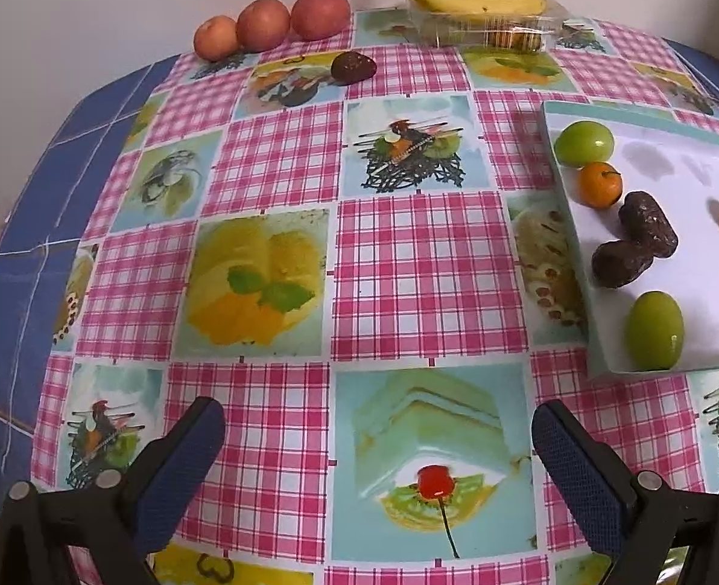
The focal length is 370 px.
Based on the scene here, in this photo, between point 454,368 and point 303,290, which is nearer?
point 454,368

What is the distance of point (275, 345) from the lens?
0.762 feet

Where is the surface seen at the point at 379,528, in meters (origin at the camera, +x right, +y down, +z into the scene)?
(0.010, 0.127, 0.171)

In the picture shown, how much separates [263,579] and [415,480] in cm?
10.8

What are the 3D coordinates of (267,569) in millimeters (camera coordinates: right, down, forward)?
(-54, 157, 162)

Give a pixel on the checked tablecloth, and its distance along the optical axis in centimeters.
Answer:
(278, 156), 30.8 centimeters

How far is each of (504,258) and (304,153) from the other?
18.8 centimetres

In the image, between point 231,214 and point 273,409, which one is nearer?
point 273,409

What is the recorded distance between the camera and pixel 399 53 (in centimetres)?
35.1

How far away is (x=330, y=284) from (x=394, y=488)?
0.134 meters

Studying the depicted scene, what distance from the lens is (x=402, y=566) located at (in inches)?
6.15

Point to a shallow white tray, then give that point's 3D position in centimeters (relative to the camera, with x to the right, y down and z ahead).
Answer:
(599, 367), at (13.2, 4.2, 17.1)

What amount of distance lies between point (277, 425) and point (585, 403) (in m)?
0.186

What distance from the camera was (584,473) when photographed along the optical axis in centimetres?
6.9

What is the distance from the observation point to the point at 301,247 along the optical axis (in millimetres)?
261

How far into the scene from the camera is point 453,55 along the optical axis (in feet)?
1.107

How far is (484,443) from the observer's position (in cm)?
18.6

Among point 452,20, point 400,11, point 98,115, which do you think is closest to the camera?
point 452,20

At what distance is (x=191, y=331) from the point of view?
24.7 centimetres
